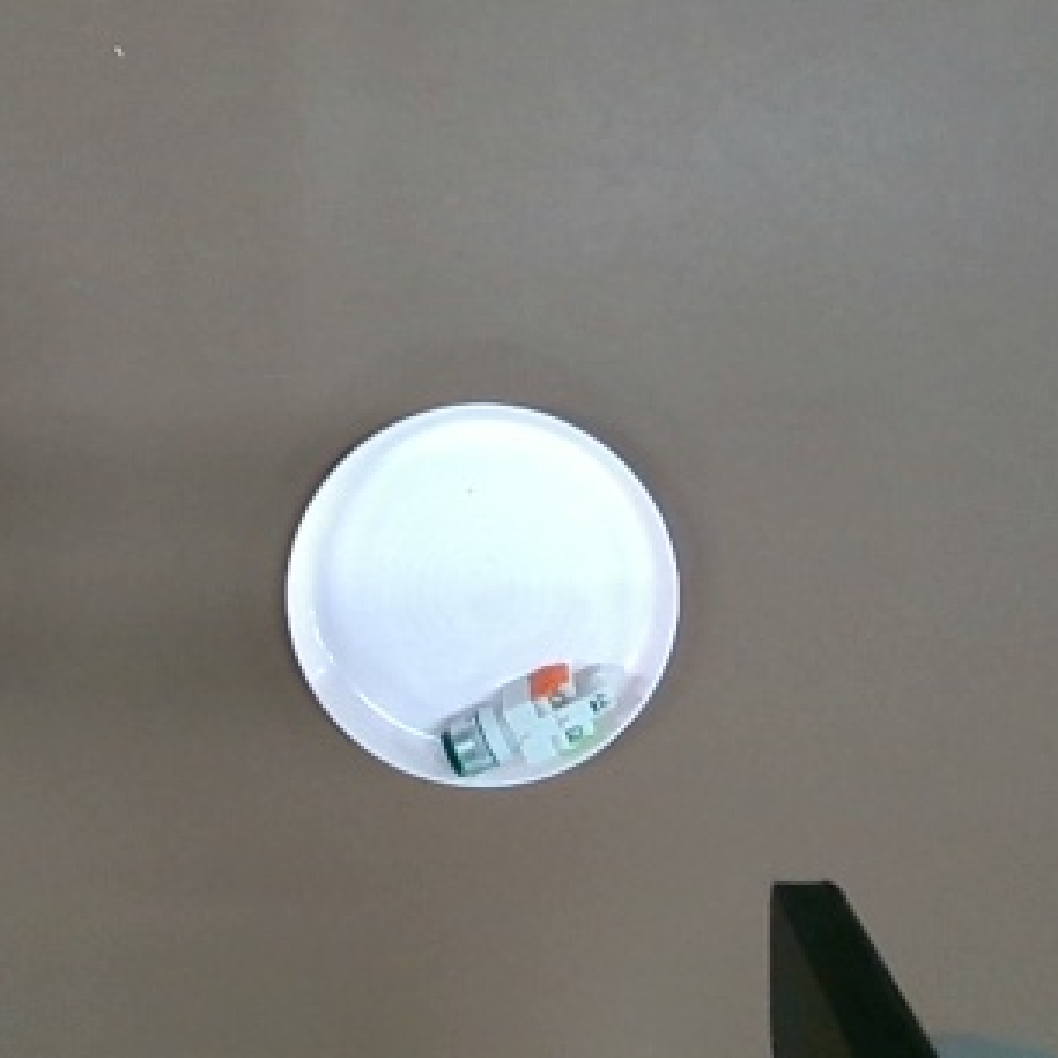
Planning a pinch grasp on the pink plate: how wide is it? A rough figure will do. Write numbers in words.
Eighteen centimetres

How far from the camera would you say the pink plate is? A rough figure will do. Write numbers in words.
Sixty-four centimetres

